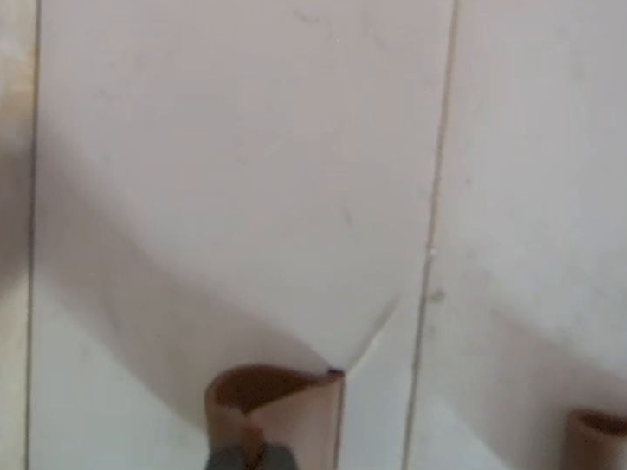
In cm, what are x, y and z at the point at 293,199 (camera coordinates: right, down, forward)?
(-0.4, -0.6, 10.5)

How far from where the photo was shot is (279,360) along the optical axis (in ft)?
0.369

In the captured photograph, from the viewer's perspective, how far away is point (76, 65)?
97mm

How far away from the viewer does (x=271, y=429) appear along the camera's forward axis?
0.106 m

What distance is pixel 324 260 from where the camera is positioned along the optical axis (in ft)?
0.356

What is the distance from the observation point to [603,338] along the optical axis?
0.370 feet

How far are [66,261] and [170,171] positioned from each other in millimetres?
26

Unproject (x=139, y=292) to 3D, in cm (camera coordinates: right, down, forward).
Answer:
(-3.3, 1.0, 10.9)

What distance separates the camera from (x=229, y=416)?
4.05 inches

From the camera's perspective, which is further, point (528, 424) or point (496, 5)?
point (528, 424)

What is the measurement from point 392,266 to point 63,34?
0.070 metres

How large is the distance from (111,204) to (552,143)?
0.256ft

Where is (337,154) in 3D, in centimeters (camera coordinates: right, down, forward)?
(0.4, -1.4, 10.3)

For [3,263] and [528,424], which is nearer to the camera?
[3,263]

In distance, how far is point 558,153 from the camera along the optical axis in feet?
0.340

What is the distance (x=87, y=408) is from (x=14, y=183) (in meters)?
0.044

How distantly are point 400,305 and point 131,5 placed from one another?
7.0 cm

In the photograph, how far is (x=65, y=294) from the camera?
0.356 feet

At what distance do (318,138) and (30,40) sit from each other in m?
0.054

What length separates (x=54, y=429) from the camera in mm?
116
